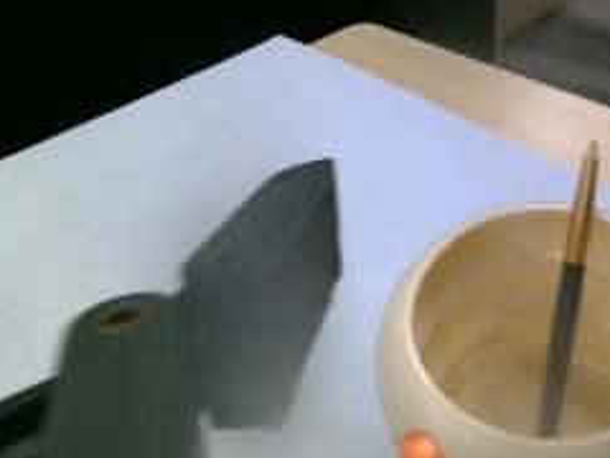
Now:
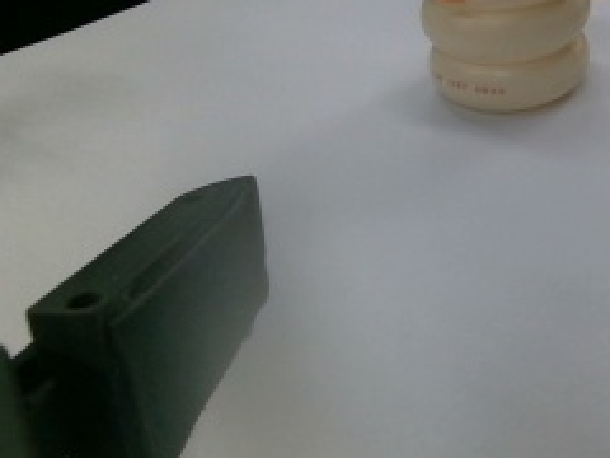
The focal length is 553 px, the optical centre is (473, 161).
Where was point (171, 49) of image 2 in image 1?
[108, 227]
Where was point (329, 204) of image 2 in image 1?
out of view
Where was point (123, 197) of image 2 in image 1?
out of view
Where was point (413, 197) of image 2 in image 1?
out of view
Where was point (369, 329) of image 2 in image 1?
out of view
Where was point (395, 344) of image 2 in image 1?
out of view
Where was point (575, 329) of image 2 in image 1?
out of view
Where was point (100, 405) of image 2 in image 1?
on the gripper
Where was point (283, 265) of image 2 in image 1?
out of view
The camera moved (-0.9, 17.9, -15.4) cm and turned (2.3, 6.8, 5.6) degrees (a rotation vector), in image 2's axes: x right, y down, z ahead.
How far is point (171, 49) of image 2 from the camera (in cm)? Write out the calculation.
Same point in image 1: (108, 227)
Lens distortion: small
Without the rotation = (108, 227) rotated by (-2.3, -6.8, -5.6) degrees = (13, 299)
Shift in y = 299 - 49 = 250 px
Pixels from centre = 299 - 161 = 138 px
Depth = (focal length * move down - pixels from centre * move ahead) / shift = (553 * 17.9 - 138 * (-15.4)) / 250 = (9898.7 - (-2125.2)) / 250 = 12023.9 / 250 = 48.1 cm
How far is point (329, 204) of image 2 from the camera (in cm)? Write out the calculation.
Same point in image 1: out of view, so can't triangulate
Depth by eye: about 28.6 cm
